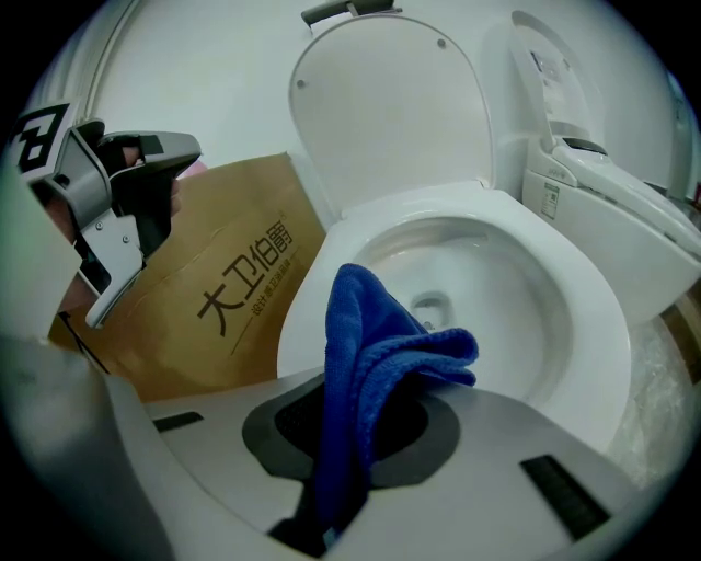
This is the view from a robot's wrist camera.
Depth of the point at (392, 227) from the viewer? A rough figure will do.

11in

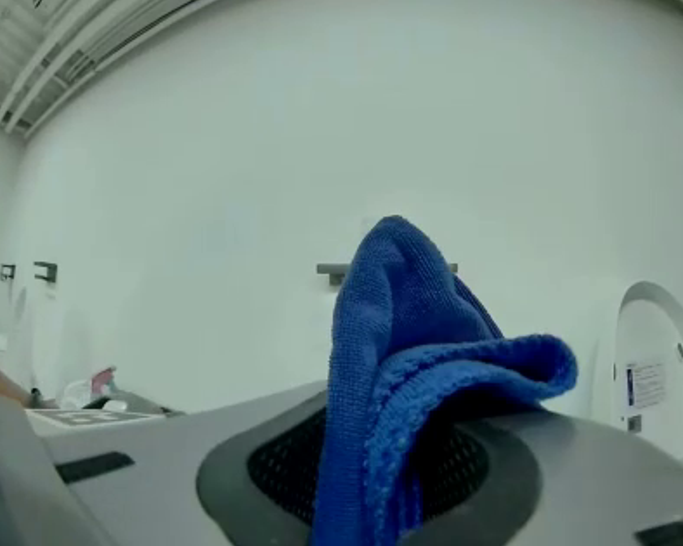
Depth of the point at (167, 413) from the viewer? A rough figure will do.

29in

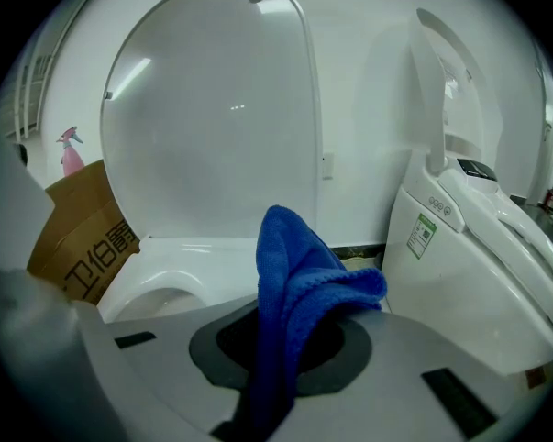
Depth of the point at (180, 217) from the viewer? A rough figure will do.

7in

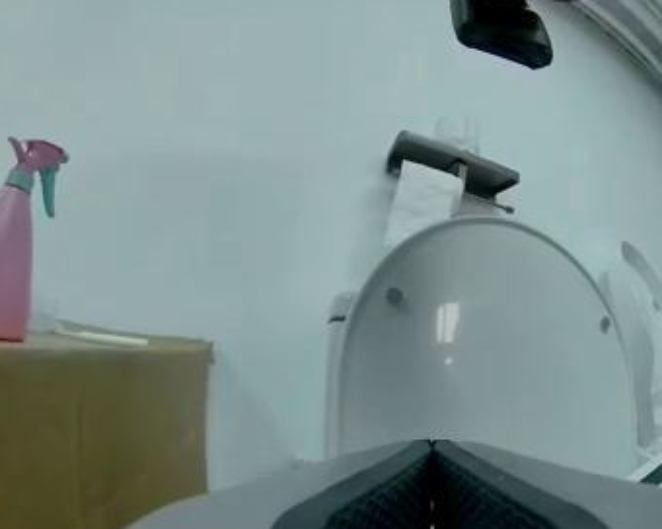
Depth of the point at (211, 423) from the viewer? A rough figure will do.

19in

